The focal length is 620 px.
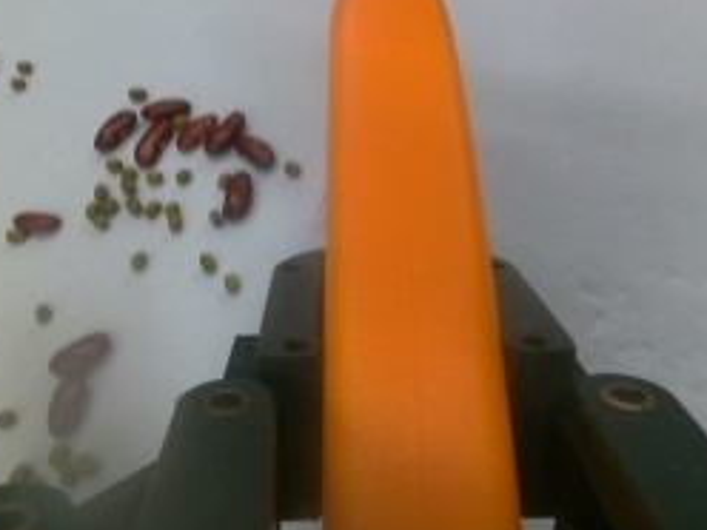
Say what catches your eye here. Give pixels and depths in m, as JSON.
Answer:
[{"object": "handle", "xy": [414, 351], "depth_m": 0.072}]

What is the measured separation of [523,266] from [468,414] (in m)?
0.10

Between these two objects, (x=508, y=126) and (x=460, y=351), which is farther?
(x=508, y=126)

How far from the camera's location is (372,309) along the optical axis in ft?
0.24

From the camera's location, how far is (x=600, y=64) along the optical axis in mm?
189

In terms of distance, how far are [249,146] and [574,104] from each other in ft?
0.32

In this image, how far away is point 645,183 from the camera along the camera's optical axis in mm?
168

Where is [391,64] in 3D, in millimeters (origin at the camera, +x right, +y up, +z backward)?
(5, 27, -83)

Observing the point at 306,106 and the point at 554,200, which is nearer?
the point at 554,200

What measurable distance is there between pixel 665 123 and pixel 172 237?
143 mm

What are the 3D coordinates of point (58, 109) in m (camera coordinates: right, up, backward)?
(-0.099, 0.052, -0.205)

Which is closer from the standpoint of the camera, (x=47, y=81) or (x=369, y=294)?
(x=369, y=294)

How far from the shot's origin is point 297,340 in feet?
0.27

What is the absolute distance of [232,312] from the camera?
16.3 cm

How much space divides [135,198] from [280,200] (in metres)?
0.04

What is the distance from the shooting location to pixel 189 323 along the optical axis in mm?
163

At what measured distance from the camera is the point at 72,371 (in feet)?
0.52

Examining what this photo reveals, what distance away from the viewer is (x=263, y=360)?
7.8 centimetres
